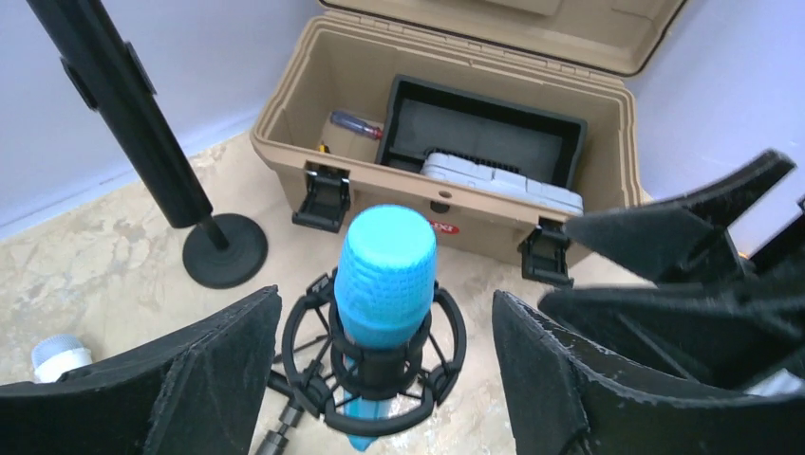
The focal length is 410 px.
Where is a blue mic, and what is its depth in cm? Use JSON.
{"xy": [386, 264], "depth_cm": 15.6}
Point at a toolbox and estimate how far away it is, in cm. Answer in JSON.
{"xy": [537, 54], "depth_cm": 54.6}
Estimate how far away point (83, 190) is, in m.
0.580
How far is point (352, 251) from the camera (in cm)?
16.1
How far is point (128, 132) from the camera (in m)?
0.280
